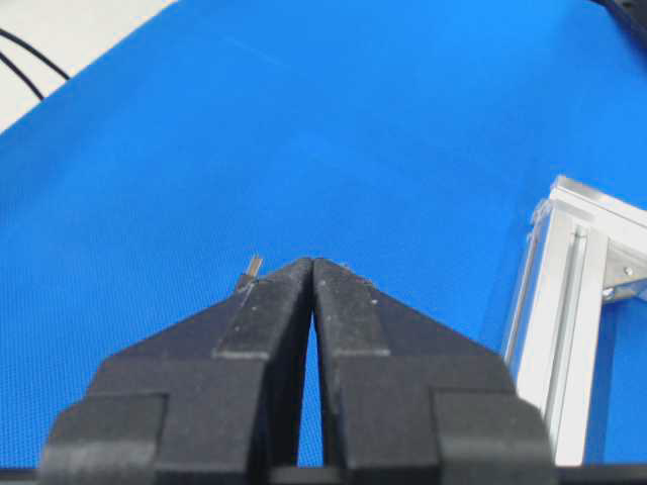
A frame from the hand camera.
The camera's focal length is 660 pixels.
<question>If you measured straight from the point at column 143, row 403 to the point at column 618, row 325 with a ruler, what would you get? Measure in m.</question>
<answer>about 0.291 m</answer>
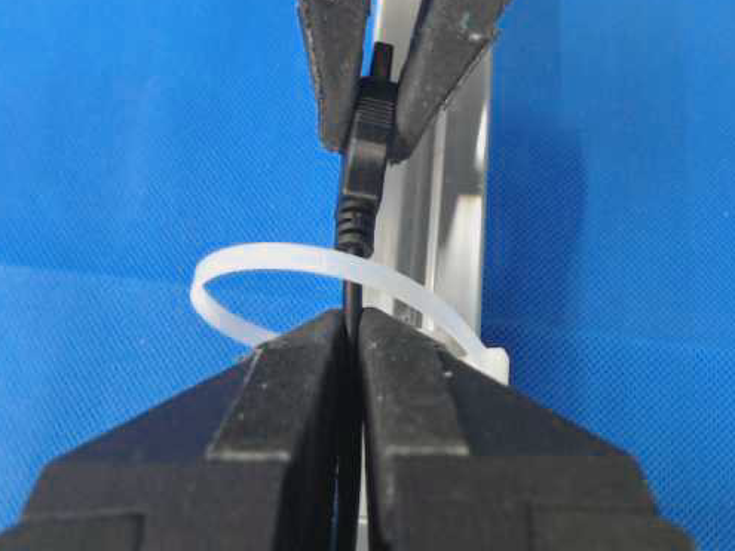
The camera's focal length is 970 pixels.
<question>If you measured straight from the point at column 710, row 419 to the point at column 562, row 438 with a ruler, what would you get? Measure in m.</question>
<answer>about 0.159 m</answer>
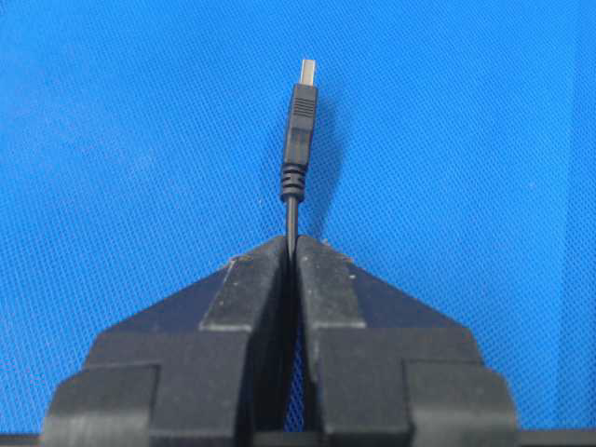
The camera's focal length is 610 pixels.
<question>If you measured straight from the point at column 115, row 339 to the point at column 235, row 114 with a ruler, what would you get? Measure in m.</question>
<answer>about 0.107 m</answer>
